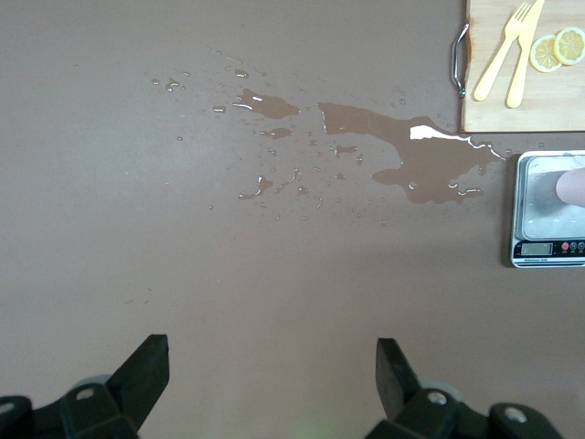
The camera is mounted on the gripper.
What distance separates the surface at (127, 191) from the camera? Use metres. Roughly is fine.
Somewhere near 0.62 metres.
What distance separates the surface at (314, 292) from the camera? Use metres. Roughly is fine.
Somewhere near 0.65 metres.
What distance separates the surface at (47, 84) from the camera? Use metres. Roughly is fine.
Somewhere near 0.59 metres.
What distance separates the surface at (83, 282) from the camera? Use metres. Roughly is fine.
Somewhere near 0.64 metres.
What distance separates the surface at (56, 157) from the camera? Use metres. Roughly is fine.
Somewhere near 0.61 metres.
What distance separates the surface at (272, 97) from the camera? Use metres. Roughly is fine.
Somewhere near 0.60 metres.
